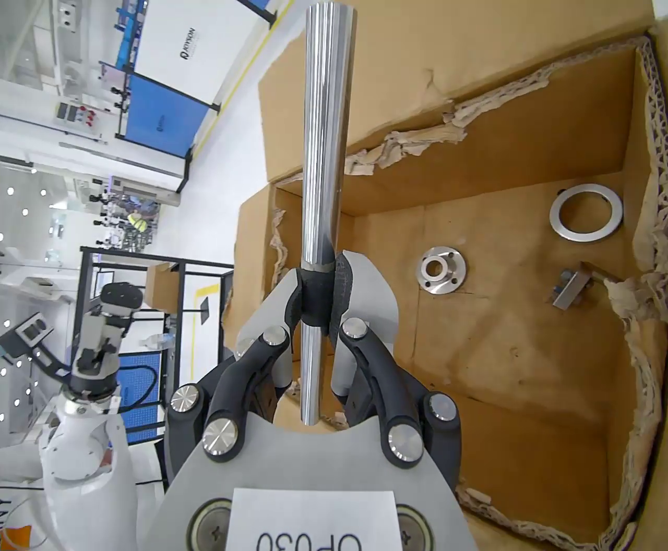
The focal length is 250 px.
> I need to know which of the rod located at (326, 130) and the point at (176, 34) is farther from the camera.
point at (176, 34)
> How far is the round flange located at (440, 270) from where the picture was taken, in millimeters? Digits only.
290
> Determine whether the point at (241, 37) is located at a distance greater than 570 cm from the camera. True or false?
False
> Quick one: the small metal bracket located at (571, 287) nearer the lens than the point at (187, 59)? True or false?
True
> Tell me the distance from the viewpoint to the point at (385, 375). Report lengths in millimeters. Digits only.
72
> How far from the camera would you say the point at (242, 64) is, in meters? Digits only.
2.756
